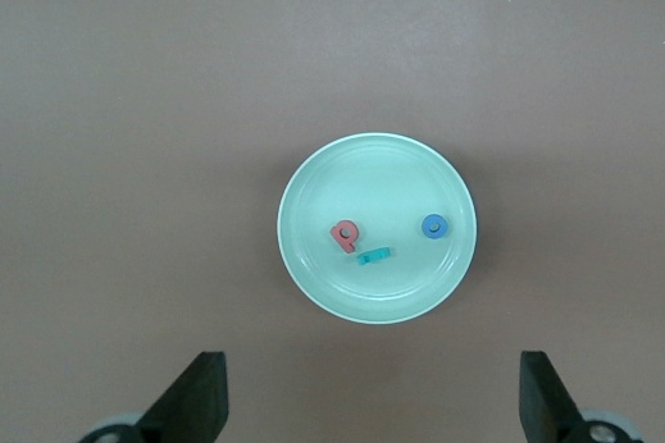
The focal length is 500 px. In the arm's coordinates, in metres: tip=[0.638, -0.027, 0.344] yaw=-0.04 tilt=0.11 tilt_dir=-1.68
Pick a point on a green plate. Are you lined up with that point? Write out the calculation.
Green plate: at (378, 181)
Where the gripper would land: (398, 169)
Gap right in the picture ≈ -0.021 m
Gap up in the picture ≈ -0.013 m
Picture right, in the arm's axes = (cos(yaw), sin(yaw)) = (cos(-0.04), sin(-0.04)) = (0.999, -0.040)
Picture up, in the arm's axes = (-sin(yaw), cos(yaw)) = (0.040, 0.999)
Move = gap right × picture right + gap up × picture up = -0.021 × (0.999, -0.040) + (-0.013) × (0.040, 0.999) = (-0.021, -0.012) m
Goal = tip + move = (0.638, -0.027) + (-0.021, -0.012) = (0.617, -0.039) m
Distance to move = √((-0.021)² + (-0.012)²) = 0.024 m
Lined up (within 0.02 m)? 0.024 ≥ 0.02, so no
